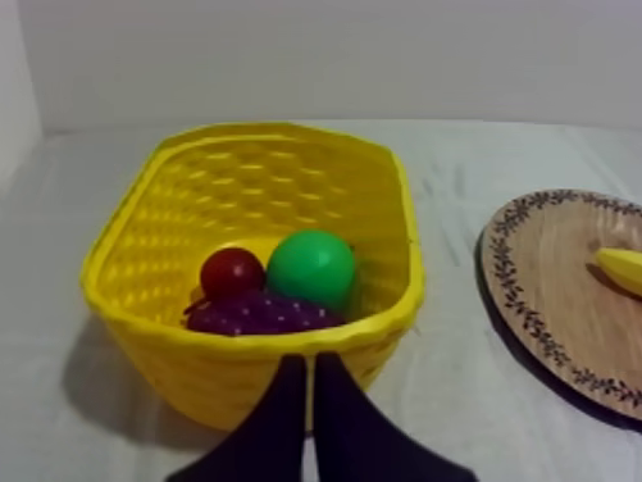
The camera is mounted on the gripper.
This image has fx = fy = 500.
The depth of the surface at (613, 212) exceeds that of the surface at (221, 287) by 134 mm.
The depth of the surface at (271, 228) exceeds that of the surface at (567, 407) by 118 mm.
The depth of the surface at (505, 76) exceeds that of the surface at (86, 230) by 190 mm.
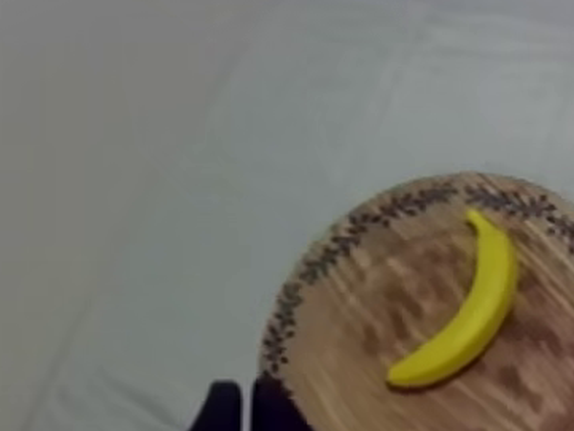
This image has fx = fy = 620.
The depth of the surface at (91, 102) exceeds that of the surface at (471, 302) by 142 mm.
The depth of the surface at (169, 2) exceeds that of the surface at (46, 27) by 112 mm.
